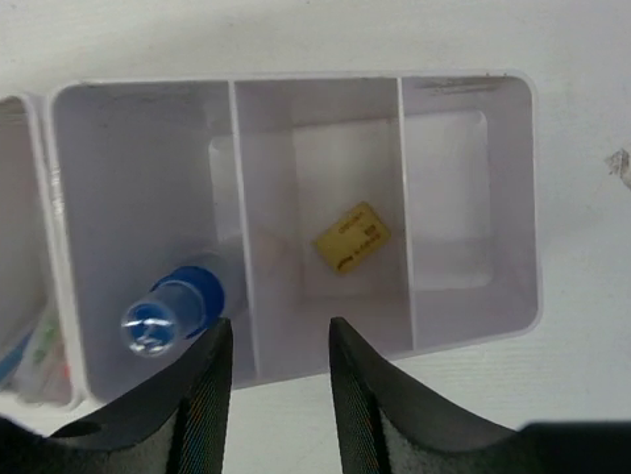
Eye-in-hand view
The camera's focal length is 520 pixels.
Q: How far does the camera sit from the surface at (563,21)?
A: about 0.25 meters
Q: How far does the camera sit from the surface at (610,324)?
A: about 0.26 meters
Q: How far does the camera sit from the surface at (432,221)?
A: about 0.26 meters
